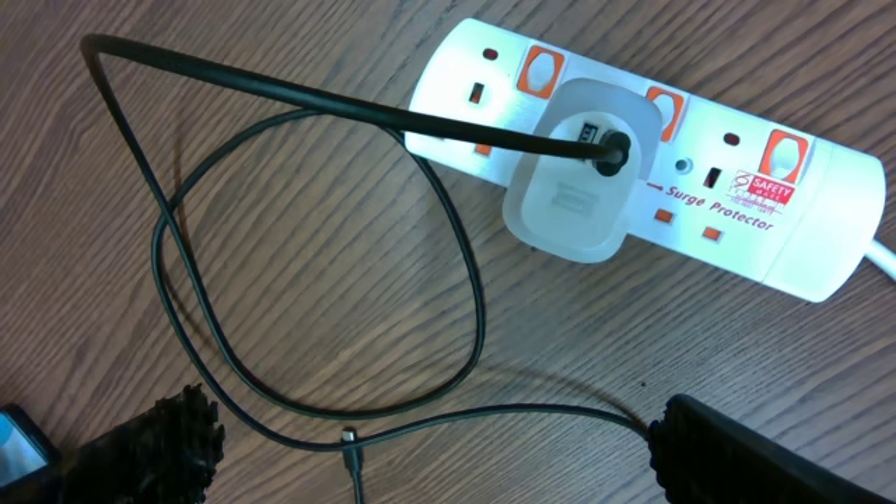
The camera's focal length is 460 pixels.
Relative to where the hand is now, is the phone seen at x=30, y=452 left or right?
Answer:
left
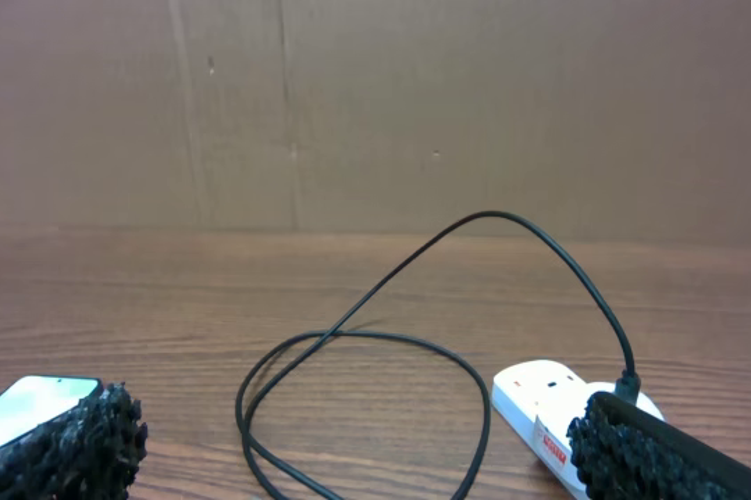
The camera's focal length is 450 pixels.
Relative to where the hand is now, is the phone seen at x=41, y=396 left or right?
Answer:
left
